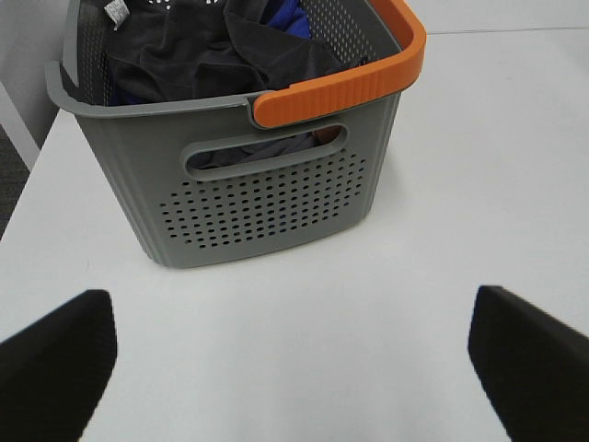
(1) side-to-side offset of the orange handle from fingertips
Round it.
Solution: 0.02 meters right
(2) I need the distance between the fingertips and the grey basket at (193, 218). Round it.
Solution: approximately 0.25 meters
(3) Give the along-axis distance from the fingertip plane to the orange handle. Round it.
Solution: approximately 0.20 meters
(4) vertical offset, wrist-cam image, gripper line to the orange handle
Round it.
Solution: 0.03 meters up
